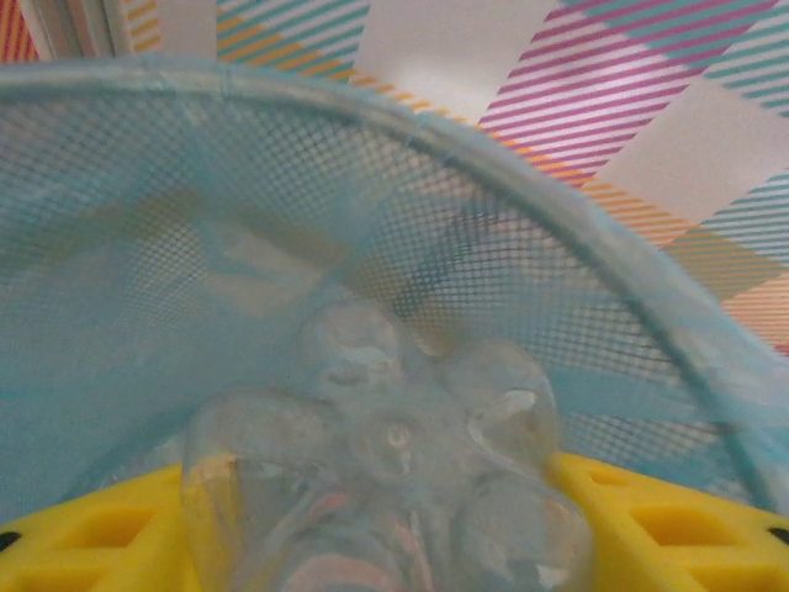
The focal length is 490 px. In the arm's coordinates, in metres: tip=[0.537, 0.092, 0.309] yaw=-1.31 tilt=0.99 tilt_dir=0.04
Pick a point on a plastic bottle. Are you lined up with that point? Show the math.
Plastic bottle: pixel (382, 481)
Spot straight below the gripper: (391, 480)
Gap right in the image ≈ -0.011 m
Gap up in the image ≈ -0.004 m
Image right, in the arm's axes = (cos(yaw), sin(yaw)) = (cos(-1.31), sin(-1.31)) = (0.258, -0.966)
Image up, in the arm's axes = (-sin(yaw), cos(yaw)) = (0.966, 0.258)
Move = gap right × image right + gap up × image up = -0.011 × (0.258, -0.966) + (-0.004) × (0.966, 0.258) = (-0.007, 0.010) m
Target = tip + move = (0.537, 0.092) + (-0.007, 0.010) = (0.530, 0.102) m
Length of the move = √((-0.007)² + 0.010²) = 0.012 m
Lined up (within 0.02 m)? 0.012 < 0.02, so yes
